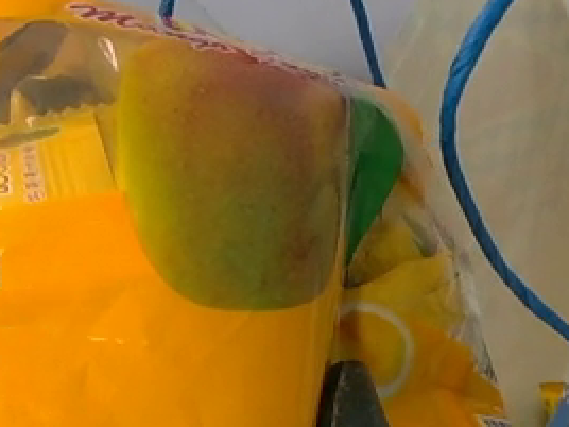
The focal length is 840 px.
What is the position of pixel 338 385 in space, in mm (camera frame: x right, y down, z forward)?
(8, 26, 125)

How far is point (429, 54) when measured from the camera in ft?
1.13

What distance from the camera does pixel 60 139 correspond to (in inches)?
5.10

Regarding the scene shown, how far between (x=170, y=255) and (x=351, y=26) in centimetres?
66.4

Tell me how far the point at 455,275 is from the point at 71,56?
0.09 meters

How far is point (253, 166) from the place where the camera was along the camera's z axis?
13.1 centimetres

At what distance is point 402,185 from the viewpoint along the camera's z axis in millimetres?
179

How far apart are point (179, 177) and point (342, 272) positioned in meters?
0.04

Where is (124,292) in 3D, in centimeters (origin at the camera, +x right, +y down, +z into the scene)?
(-2.1, 1.1, 11.2)

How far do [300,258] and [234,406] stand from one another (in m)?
0.03

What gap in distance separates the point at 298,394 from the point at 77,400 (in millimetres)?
29

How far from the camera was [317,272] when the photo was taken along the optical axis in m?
0.13

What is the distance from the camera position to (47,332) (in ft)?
0.36

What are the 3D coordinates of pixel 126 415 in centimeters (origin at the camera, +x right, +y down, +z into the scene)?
(-1.9, 2.5, 10.3)

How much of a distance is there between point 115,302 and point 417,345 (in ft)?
0.22

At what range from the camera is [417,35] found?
340 millimetres

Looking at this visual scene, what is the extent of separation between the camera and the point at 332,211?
14.1 centimetres

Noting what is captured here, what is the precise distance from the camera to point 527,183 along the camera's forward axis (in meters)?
0.41
